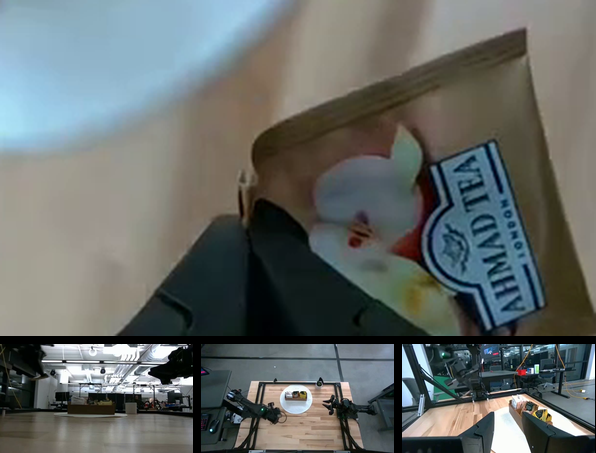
What's the depth of the tan tea sachet at (x=447, y=253) in this frame? From the lens, the tan tea sachet at (x=447, y=253) is about 0.111 m away.
The point at (x=121, y=282) to the tan tea sachet at (x=447, y=253), how far? The 3D distance between the point at (x=121, y=282) and the tan tea sachet at (x=447, y=253) comes to 0.174 m.
Tell me which of the point at (x=540, y=296) and the point at (x=35, y=162) sits nearer to the lens. Comparing the point at (x=540, y=296) and the point at (x=35, y=162), the smaller distance from the camera belongs to the point at (x=540, y=296).
I want to know how far the point at (x=337, y=90) is from the camera. In camera coordinates, the point at (x=337, y=90) has a depth of 0.244 m.
